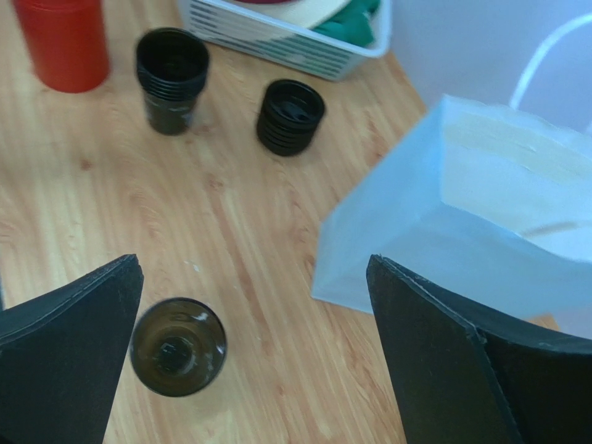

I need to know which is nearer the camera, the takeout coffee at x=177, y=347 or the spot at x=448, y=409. The nearer one is the spot at x=448, y=409.
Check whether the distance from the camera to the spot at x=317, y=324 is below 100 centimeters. yes
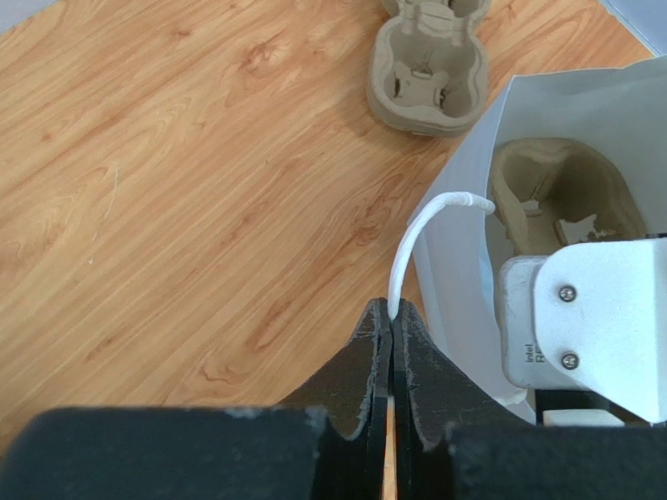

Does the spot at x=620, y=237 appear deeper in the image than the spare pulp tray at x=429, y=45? no
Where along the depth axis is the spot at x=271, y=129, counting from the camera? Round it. It's about 49 centimeters away.
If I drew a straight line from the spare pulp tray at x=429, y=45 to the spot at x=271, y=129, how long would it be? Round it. My estimate is 17 centimeters.
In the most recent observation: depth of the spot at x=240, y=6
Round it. 52 centimeters.
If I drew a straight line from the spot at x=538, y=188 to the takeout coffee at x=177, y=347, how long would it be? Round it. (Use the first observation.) I get 38 centimeters.
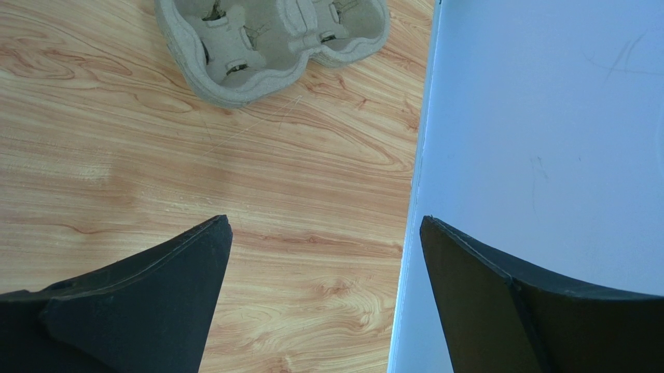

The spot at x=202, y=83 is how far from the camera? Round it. The depth is 24 centimeters.
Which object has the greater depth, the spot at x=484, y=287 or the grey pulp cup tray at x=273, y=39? The grey pulp cup tray at x=273, y=39, I'd say.
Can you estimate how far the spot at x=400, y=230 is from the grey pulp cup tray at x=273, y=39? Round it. Around 28 centimeters, point to point.
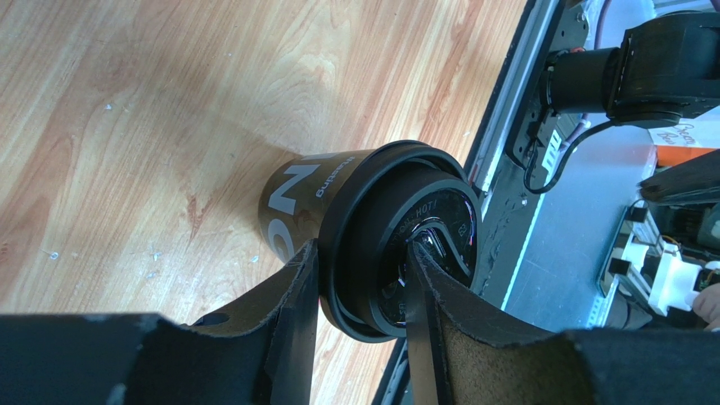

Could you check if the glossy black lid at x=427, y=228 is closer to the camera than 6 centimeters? no
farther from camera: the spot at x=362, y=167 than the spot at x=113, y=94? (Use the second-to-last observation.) yes
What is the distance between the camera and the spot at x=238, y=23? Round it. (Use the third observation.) Maybe 29 centimeters.
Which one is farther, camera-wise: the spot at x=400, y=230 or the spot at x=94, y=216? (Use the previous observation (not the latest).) I'd go with the spot at x=400, y=230.
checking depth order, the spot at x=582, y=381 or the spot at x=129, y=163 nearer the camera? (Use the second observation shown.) The spot at x=582, y=381, I think.
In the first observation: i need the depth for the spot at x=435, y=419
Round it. The depth is 10 centimeters.
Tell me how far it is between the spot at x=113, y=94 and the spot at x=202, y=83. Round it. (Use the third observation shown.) Roughly 8 centimeters in a straight line.
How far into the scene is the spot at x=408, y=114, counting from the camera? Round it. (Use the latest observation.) 28 centimeters from the camera.
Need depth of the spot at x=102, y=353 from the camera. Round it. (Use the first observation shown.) Roughly 11 centimeters from the viewpoint.
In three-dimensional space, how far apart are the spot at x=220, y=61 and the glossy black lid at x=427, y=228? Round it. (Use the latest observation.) I get 14 centimeters.
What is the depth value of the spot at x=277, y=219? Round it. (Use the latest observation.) The camera is 19 centimeters from the spot at x=277, y=219.
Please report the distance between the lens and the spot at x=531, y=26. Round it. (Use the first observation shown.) It's roughly 57 centimeters from the lens.
